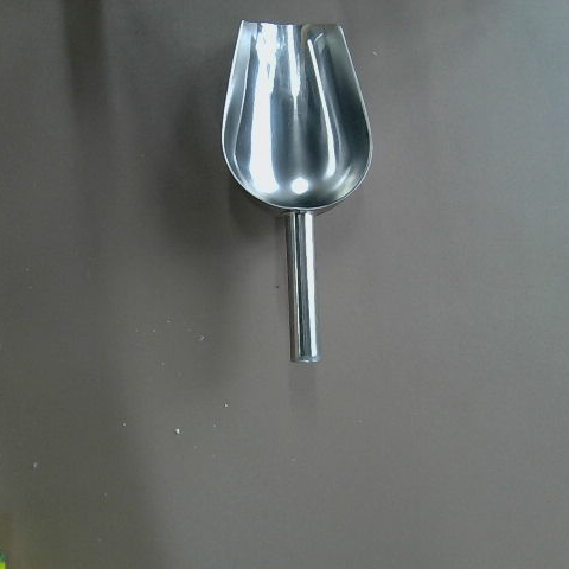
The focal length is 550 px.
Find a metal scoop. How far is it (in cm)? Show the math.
Pixel: (298, 147)
Endpoints: (297, 25), (297, 360)
Size in pixels = 360 - 25 = 335 px
Actual size ≈ 23.0 cm
Distance from the camera = focal length * actual size / size in pixels = 550 * 23.0 / 335 = 37.8 cm
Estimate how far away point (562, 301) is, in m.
0.402
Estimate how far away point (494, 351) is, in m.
0.396
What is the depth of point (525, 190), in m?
0.402
